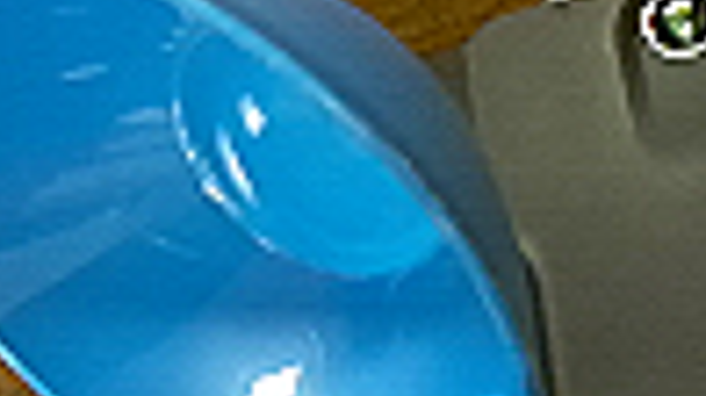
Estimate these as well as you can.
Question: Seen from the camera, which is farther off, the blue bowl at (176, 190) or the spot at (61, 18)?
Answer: The blue bowl at (176, 190).

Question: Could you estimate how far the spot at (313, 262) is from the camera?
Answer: 200 mm.

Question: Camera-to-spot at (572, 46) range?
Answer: 483 mm.

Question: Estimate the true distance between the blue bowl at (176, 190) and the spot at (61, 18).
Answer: 62 mm.

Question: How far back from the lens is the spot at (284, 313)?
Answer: 201 mm.

